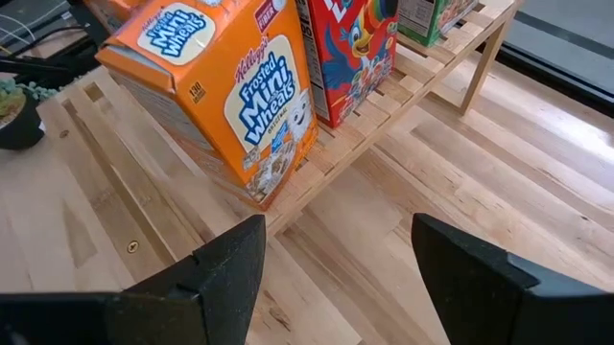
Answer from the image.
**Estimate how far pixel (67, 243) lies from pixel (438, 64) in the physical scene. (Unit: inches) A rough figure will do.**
Approx. 19 inches

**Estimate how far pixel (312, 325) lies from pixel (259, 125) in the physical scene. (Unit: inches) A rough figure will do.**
Approx. 10 inches

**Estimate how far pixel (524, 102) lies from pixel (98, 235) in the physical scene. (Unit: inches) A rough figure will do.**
Approx. 24 inches

